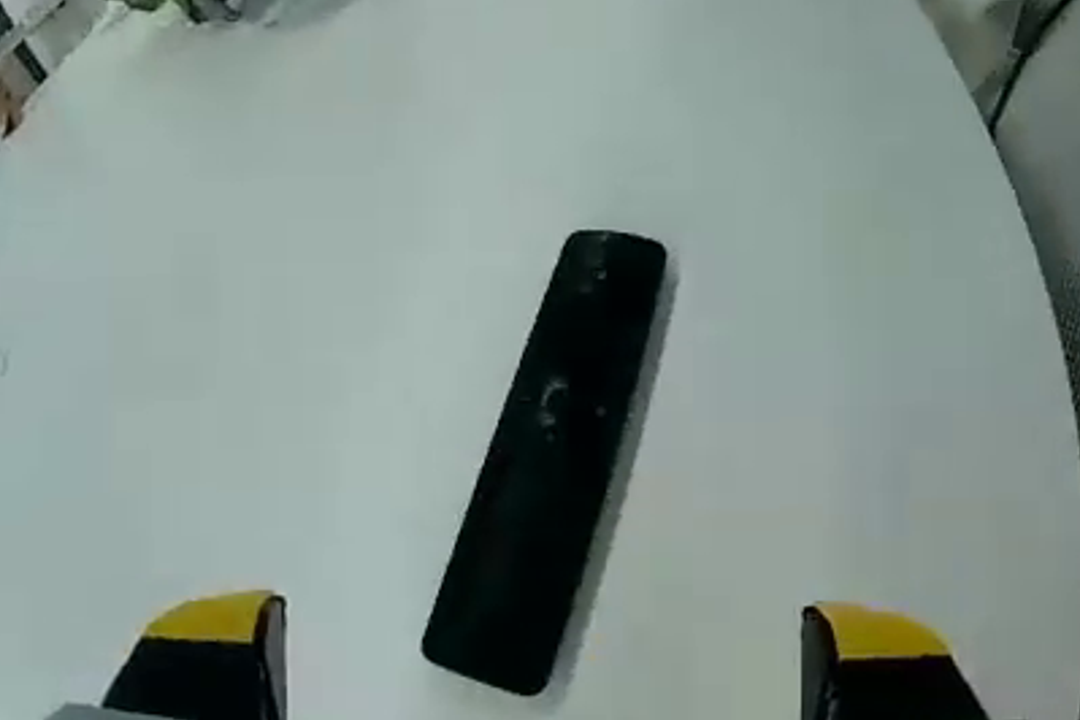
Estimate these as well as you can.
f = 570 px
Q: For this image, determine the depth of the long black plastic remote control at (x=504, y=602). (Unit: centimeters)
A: The depth is 14.2 cm.
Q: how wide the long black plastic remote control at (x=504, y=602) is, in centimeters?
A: Roughly 3.7 cm.
